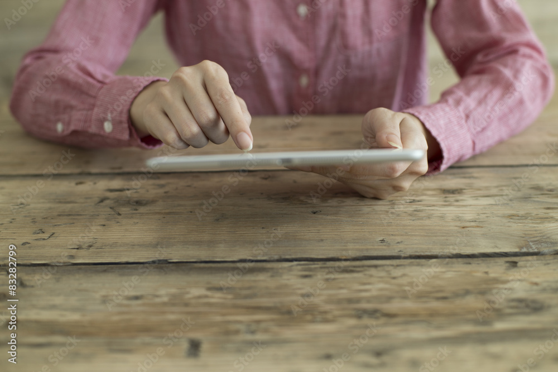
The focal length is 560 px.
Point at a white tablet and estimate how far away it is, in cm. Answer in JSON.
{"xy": [280, 160], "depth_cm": 43.2}
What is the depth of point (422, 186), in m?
0.580
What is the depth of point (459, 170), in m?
0.614
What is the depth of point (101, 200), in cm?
56.7
